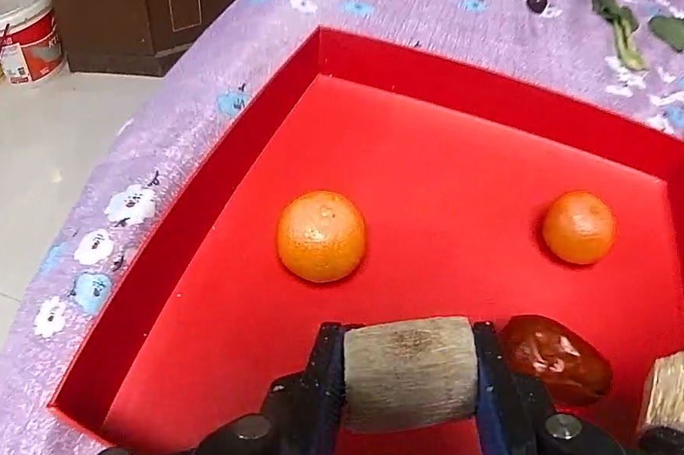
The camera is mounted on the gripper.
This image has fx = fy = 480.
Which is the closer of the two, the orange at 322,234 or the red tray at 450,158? The orange.
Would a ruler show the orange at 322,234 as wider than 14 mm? Yes.
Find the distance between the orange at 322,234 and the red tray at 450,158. Approx. 9.9 cm.
